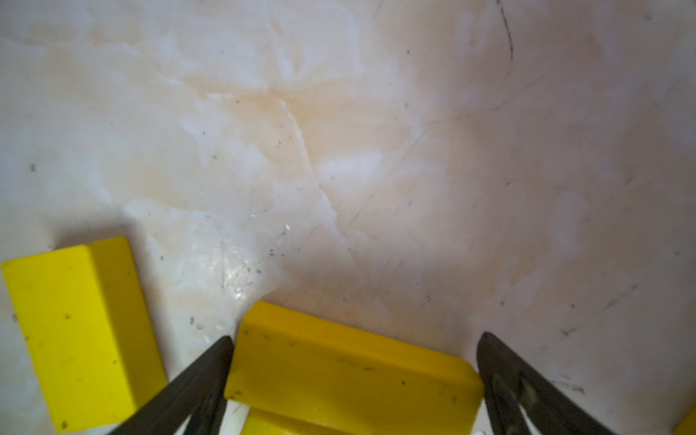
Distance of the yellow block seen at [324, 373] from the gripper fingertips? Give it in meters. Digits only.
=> 0.013
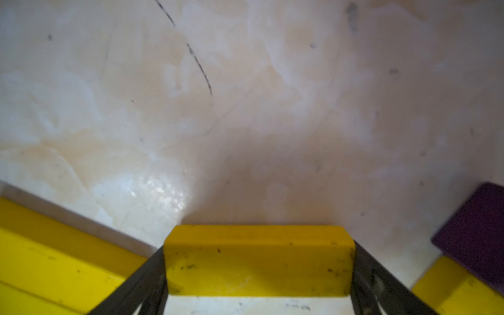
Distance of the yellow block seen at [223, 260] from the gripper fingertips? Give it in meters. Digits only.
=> 0.019
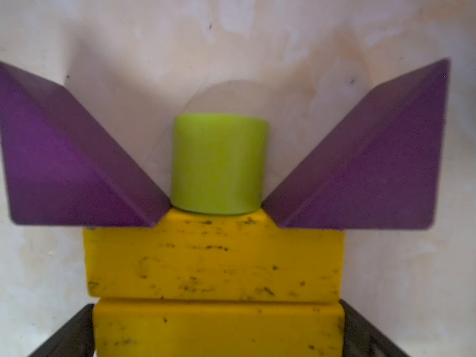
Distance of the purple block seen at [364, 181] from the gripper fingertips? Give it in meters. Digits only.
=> 0.075
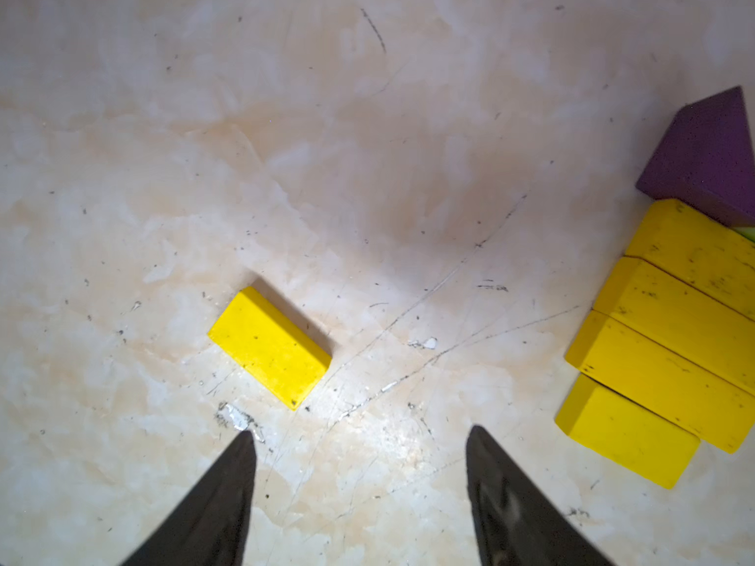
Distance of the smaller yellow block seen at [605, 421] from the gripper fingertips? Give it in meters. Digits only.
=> 0.155
